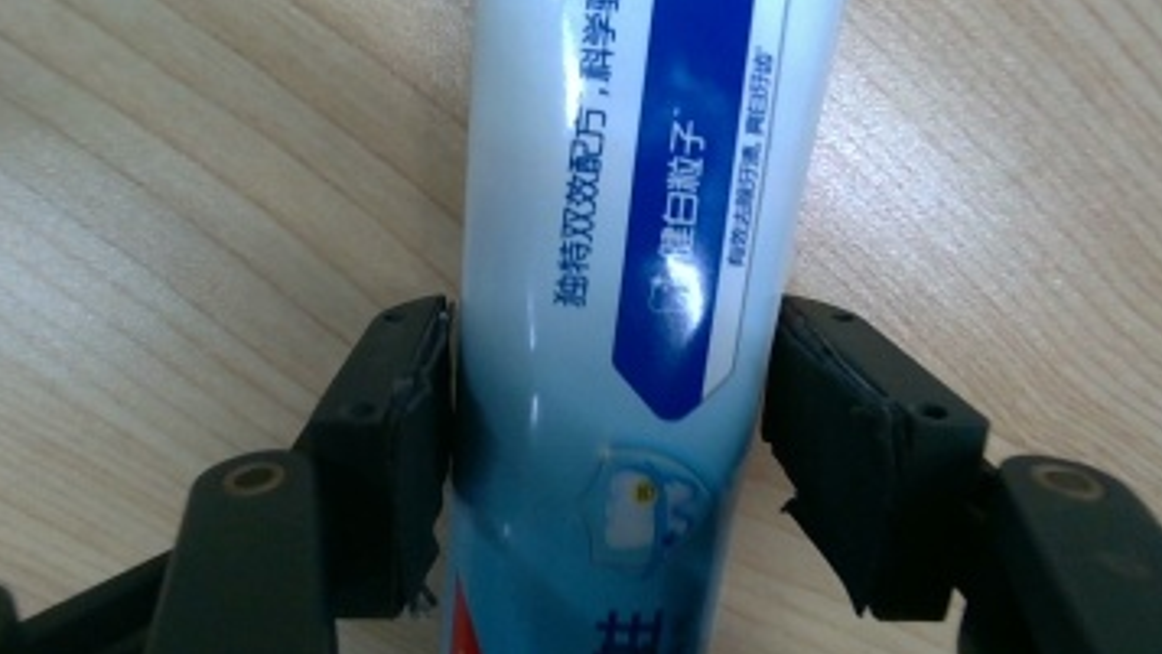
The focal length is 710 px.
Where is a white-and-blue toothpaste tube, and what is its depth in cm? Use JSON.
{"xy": [659, 24], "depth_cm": 6.5}
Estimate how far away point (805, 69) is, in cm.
6.8
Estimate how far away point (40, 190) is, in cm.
10.4
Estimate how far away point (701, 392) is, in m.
0.070
